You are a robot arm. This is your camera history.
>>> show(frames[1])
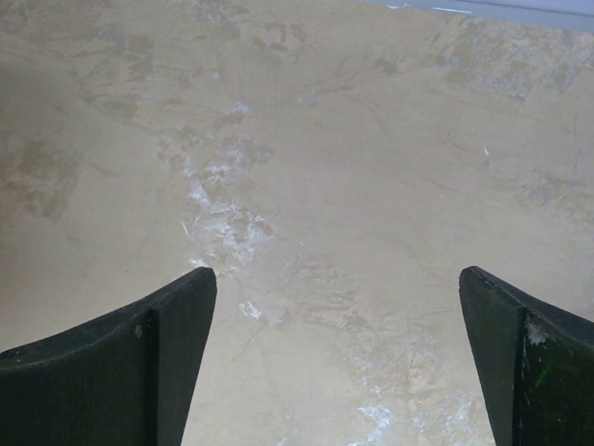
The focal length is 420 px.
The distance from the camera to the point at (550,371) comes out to 82 mm.
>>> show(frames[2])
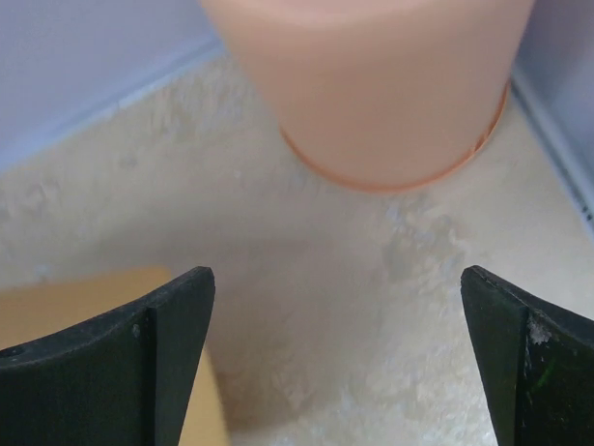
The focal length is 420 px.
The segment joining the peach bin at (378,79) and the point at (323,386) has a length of 298 mm.
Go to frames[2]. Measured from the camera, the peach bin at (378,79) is 217 mm away.
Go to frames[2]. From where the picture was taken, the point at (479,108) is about 296 mm away.
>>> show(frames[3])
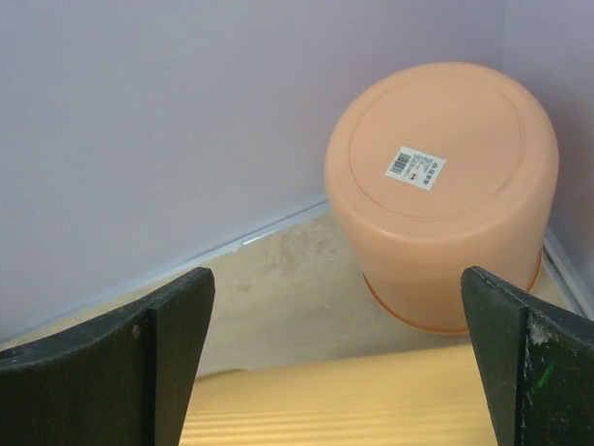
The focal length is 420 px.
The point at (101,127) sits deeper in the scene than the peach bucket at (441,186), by 154 mm.
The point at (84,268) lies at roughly 675 mm from the camera.
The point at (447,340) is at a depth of 506 mm.
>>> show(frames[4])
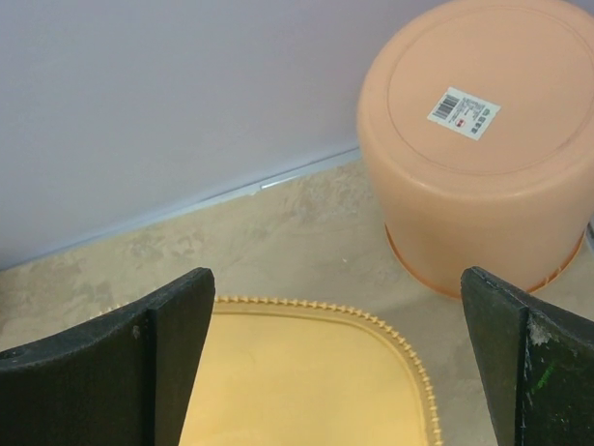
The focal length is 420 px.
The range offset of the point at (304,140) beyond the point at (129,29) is 169 mm.
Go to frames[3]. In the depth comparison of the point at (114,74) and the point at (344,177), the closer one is the point at (344,177).
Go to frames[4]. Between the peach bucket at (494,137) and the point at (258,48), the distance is 283 mm.
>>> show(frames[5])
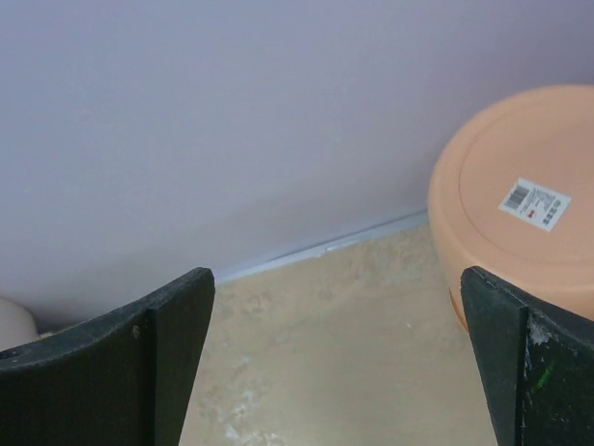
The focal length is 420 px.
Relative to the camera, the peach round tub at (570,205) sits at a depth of 288 mm.
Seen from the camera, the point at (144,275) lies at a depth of 735 mm.
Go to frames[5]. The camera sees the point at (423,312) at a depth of 550 mm.
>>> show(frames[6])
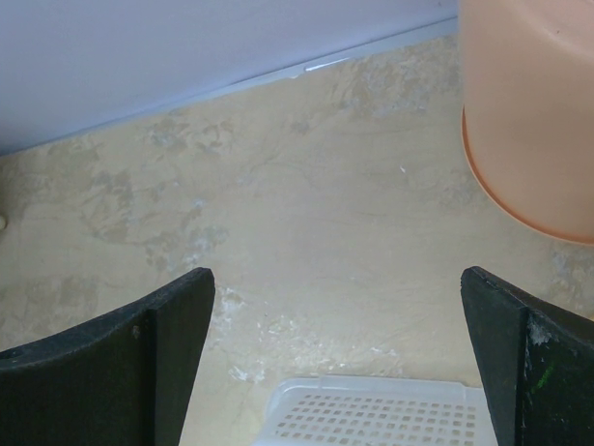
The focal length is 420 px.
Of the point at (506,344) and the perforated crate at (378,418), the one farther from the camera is the perforated crate at (378,418).
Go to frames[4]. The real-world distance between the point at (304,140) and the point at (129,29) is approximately 253 mm.
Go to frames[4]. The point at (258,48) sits 458 mm from the camera.
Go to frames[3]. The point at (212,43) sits 430 mm from the camera.
